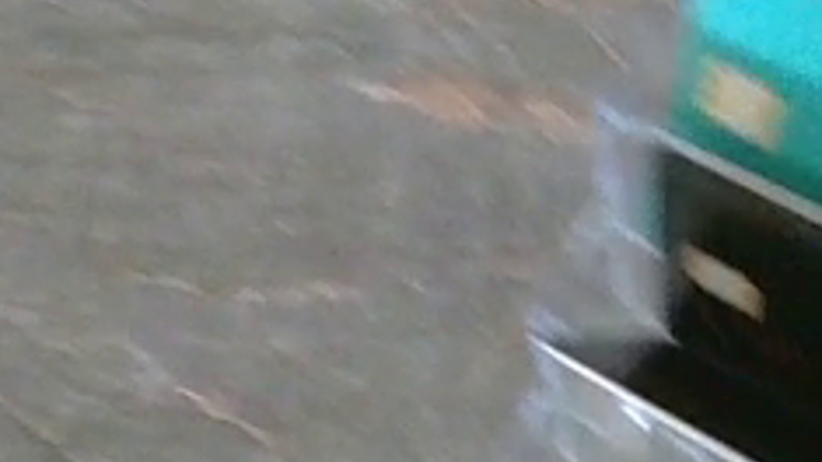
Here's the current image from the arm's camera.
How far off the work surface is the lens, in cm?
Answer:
The camera is 25.9 centimetres above the work surface.
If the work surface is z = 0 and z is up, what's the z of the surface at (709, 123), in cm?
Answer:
Relative to the work surface, the height of the surface at (709, 123) is 8.7 centimetres.
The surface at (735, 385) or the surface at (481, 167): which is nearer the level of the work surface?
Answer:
The one that's lower is the surface at (481, 167).
